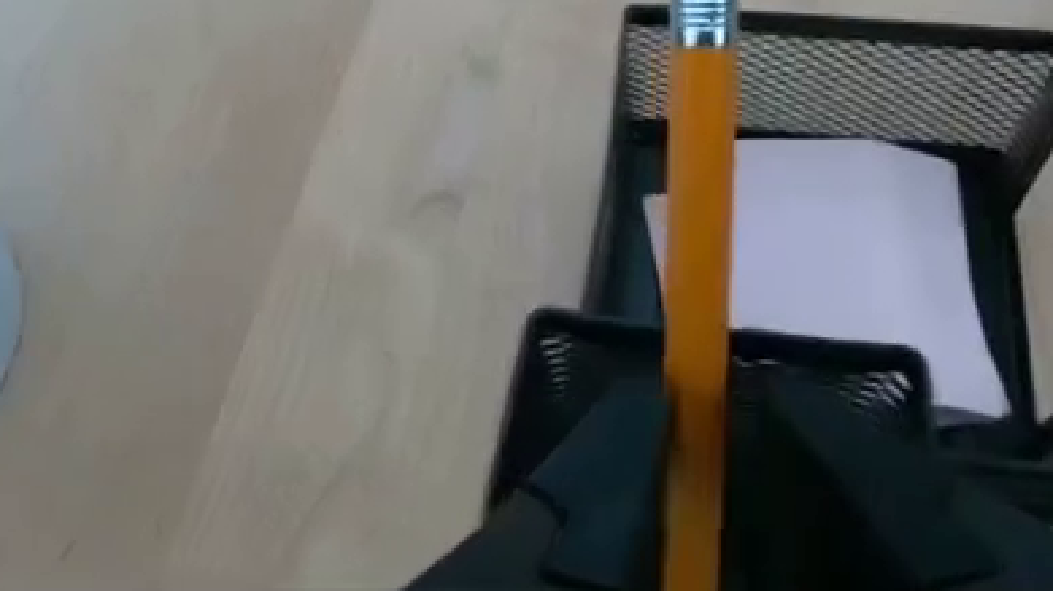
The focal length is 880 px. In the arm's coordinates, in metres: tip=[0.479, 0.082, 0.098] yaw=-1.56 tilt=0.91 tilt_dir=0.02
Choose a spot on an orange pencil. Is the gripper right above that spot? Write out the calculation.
Orange pencil: at (700, 182)
Spot straight below the gripper: (701, 399)
Offset right in the image ≈ -0.001 m
Offset up in the image ≈ 0.015 m
Image right, in the arm's axes = (cos(yaw), sin(yaw)) = (cos(-1.56), sin(-1.56)) = (0.011, -1.000)
Image up, in the arm's axes = (-sin(yaw), cos(yaw)) = (1.000, 0.011)
Move = offset right × image right + offset up × image up = -0.001 × (0.011, -1.000) + 0.015 × (1.000, 0.011) = (0.015, 0.001) m
Goal = tip + move = (0.479, 0.082) + (0.015, 0.001) = (0.494, 0.083) m
Length of the move = √(0.015² + 0.001²) = 0.015 m
Lined up (within 0.02 m)? 0.015 < 0.02, so yes
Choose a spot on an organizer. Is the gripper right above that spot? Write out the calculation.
Organizer: at (846, 60)
Spot straight below the gripper: (701, 399)
Offset right in the image ≈ 0.042 m
Offset up in the image ≈ 0.103 m
Image right, in the arm's axes = (cos(yaw), sin(yaw)) = (cos(-1.56), sin(-1.56)) = (0.011, -1.000)
Image up, in the arm's axes = (-sin(yaw), cos(yaw)) = (1.000, 0.011)
Move = offset right × image right + offset up × image up = 0.042 × (0.011, -1.000) + 0.103 × (1.000, 0.011) = (0.103, -0.041) m
Goal = tip + move = (0.479, 0.082) + (0.103, -0.041) = (0.582, 0.041) m
Length of the move = √(0.103² + (-0.041)²) = 0.111 m
Lined up (within 0.02 m)? 0.111 ≥ 0.02, so no
